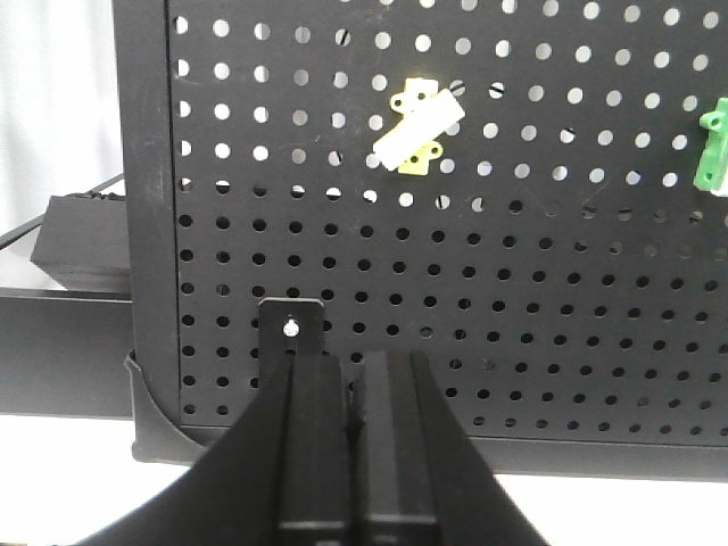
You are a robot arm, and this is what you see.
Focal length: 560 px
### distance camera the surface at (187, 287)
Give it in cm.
around 25.7 cm

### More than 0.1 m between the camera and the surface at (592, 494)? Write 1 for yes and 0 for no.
1

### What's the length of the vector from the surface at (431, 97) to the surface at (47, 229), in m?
around 0.217 m

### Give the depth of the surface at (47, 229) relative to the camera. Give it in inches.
around 11.9 in

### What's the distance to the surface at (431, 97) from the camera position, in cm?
around 22.1 cm

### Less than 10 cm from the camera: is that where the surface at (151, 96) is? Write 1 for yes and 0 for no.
0

